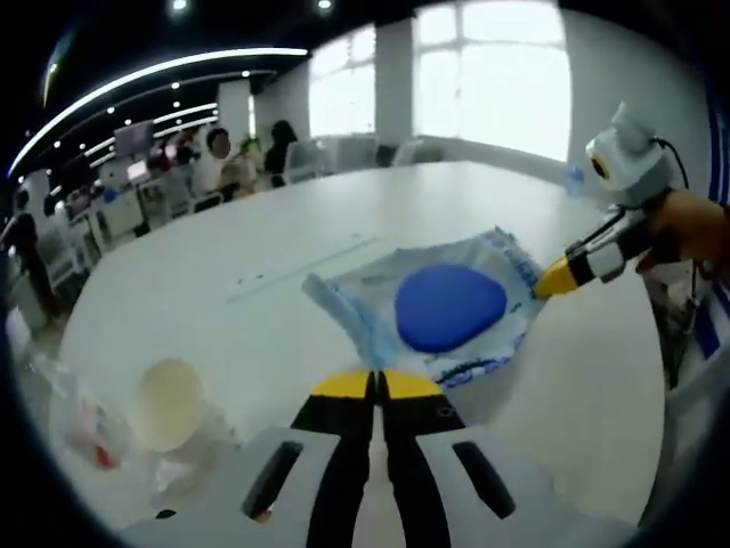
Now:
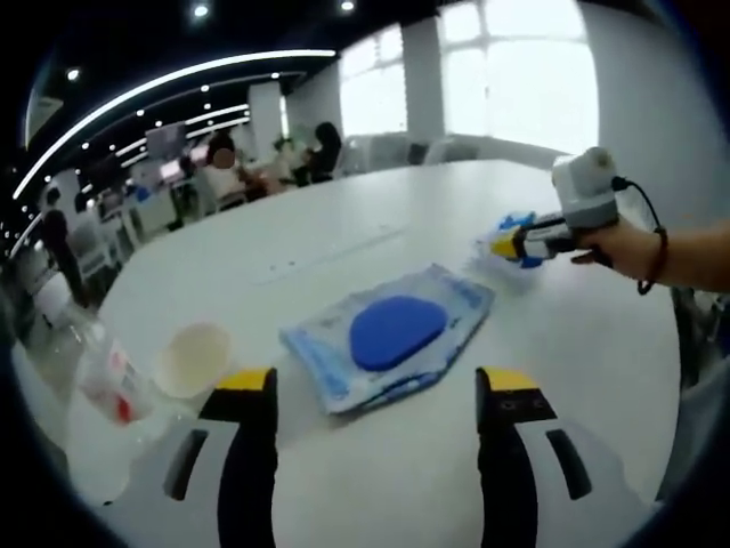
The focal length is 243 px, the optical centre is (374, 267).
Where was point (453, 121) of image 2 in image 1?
[422, 123]
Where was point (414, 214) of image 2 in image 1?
[389, 218]
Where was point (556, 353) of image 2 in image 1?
[550, 362]
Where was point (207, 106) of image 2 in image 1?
[176, 104]
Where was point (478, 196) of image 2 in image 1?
[452, 200]
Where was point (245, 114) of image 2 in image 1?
[214, 113]
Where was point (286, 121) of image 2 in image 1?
[254, 121]
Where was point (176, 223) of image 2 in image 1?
[142, 226]
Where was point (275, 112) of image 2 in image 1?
[243, 111]
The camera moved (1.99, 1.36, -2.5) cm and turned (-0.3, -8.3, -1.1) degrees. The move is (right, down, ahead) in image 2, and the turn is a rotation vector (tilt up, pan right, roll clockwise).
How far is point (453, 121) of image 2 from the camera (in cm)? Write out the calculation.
Match in image 1: (422, 123)
Lens distortion: too large to triangulate
Depth ≈ 231.0 cm
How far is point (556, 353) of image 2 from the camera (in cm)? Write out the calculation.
Match in image 1: (550, 362)
Lens distortion: too large to triangulate
Depth ≈ 18.9 cm
